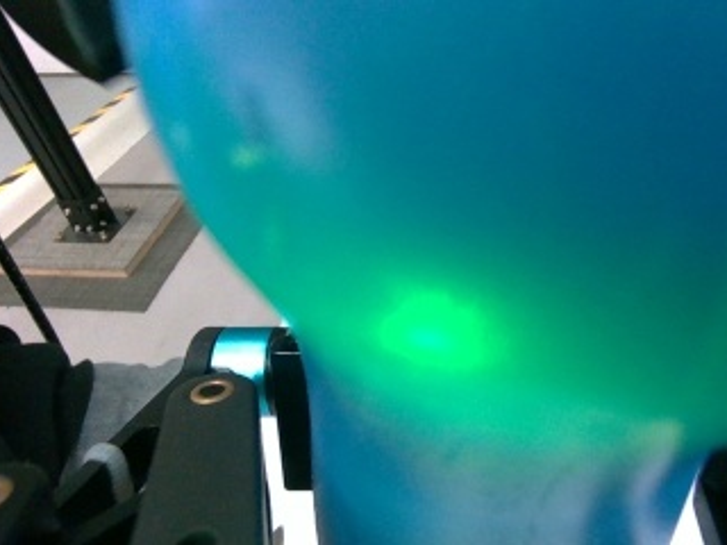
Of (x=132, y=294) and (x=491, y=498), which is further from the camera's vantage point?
(x=132, y=294)

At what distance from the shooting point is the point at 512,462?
62 millimetres

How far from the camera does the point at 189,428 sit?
0.216ft

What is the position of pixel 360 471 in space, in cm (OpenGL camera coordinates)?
(0.0, -3.0, -7.4)

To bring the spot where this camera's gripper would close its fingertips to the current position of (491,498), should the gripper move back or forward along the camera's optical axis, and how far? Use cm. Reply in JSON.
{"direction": "back", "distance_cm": 4.5}

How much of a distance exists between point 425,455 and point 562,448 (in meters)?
0.018

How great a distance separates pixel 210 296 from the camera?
4.267 ft

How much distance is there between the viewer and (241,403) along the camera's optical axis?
0.071 m

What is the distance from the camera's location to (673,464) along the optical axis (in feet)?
0.202

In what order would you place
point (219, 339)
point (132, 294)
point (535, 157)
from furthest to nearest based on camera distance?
point (132, 294), point (219, 339), point (535, 157)

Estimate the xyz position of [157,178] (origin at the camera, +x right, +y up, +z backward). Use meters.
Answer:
(-0.714, 0.331, -1.792)

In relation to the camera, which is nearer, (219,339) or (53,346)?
(219,339)

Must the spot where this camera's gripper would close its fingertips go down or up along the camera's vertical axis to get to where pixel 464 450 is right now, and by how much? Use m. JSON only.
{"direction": "down", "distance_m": 0.017}

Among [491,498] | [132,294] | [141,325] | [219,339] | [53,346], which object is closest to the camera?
[491,498]

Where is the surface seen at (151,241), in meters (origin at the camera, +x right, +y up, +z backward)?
(-0.610, 0.089, -1.485)

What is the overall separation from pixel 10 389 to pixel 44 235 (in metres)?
1.437

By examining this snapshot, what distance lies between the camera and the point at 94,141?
1.916 m

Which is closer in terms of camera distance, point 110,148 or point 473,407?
point 473,407

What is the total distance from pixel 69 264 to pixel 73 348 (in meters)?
0.324

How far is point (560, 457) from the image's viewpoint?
6.1cm

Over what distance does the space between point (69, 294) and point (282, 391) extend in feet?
4.785

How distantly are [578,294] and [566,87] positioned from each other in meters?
0.021

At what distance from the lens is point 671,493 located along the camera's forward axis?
6.6cm

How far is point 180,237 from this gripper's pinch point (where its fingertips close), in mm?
1505

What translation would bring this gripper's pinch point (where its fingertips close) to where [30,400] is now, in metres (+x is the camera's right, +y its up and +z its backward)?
(-0.223, -0.073, -0.210)

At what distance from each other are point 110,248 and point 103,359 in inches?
16.42

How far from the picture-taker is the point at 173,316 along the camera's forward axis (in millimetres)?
1250
